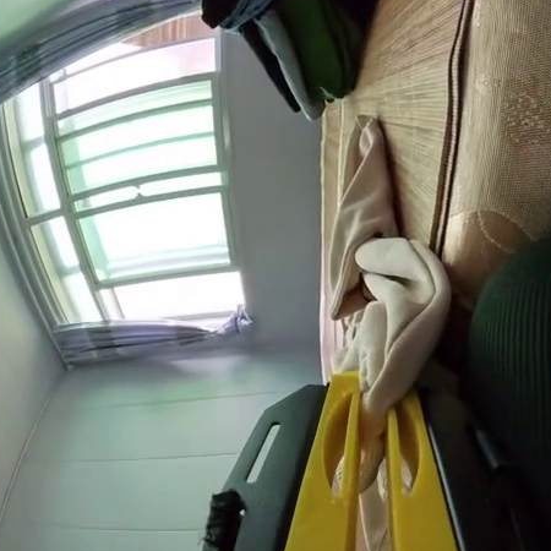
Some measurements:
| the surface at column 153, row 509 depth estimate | 5.5 feet |
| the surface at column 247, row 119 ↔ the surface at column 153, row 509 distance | 7.5 feet |
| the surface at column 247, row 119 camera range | 6.4 feet |
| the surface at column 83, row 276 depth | 8.9 feet |
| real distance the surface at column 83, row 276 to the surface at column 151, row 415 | 4.1 feet |
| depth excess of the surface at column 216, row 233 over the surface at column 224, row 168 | 1.1 feet |
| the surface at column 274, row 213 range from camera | 7.3 feet |
